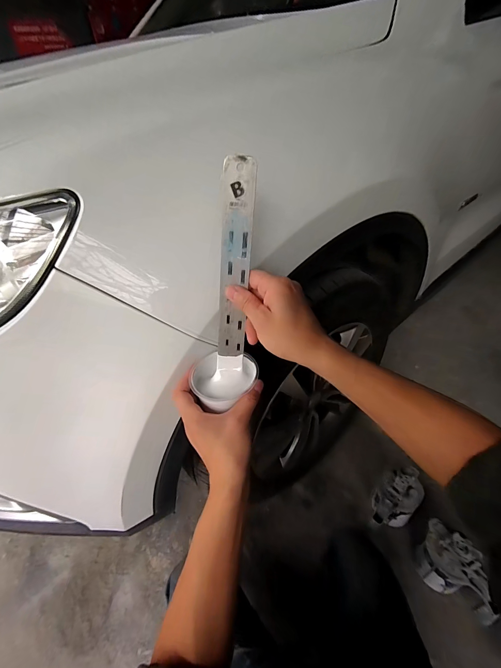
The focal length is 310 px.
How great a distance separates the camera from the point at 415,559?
0.820 m

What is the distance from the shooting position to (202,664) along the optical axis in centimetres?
28.8

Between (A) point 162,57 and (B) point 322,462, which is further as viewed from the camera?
(B) point 322,462

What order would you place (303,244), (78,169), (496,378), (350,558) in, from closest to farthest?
(303,244)
(78,169)
(350,558)
(496,378)

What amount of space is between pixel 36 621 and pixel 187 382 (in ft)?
2.971

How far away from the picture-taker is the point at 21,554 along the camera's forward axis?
89.7cm

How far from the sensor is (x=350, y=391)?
12.40 inches

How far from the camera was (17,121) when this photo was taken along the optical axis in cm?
43.4

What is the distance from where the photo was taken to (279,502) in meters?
0.958

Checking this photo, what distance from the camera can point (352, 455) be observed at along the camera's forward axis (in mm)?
992

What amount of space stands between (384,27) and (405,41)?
0.226m

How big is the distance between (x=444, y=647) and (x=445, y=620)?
49 mm

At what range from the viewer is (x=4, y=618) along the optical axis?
78.9 cm

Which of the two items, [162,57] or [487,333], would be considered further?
[487,333]

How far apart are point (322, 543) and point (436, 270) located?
90.6cm

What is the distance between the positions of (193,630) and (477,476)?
30.0cm

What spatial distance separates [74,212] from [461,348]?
1612 millimetres

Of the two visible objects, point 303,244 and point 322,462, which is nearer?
point 303,244

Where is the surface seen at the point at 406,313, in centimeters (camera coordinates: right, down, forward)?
(51.2, -6.9, 101.5)

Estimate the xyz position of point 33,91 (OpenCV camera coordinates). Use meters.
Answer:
(-0.298, -0.333, 0.424)

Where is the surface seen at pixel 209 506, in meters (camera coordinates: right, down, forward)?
(-0.043, 0.185, 0.332)

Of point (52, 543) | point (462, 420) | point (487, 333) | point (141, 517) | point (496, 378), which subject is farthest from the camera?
point (487, 333)

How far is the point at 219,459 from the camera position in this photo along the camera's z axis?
1.109ft
